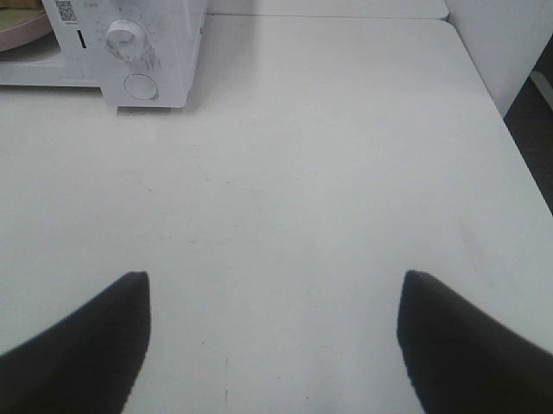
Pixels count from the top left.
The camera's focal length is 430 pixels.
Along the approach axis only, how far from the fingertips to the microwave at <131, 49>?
Around 35.5 centimeters to go.
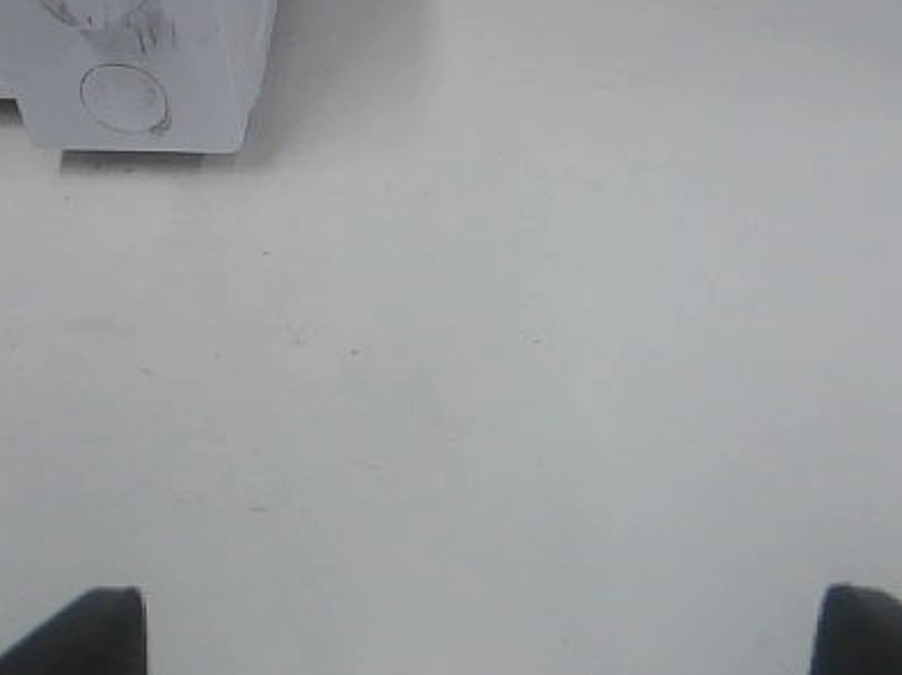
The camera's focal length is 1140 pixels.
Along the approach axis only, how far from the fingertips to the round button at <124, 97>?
Around 39.7 centimeters to go.
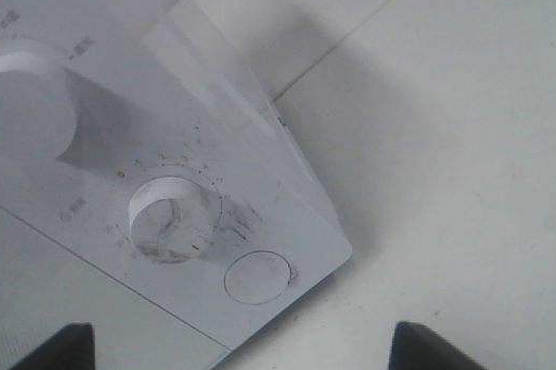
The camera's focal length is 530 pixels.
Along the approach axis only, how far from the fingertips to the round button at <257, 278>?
Around 14.5 centimeters to go.
